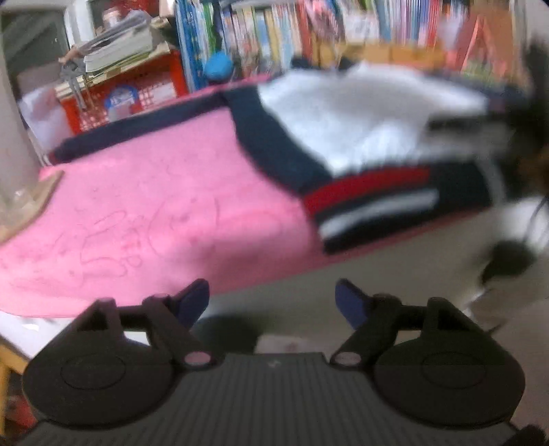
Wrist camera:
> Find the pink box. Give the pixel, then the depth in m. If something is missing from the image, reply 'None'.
None
> How far away does the surface at (143, 95) sit from the point where this was shot (m)?
0.532
> Give me the depth of the surface at (150, 276). Report lengths in m.
0.159
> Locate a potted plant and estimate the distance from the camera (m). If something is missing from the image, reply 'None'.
None
> In this picture, how far from the camera is the pink cover at (143, 205) (m)? If something is missing from the image, reply 'None'.
0.208
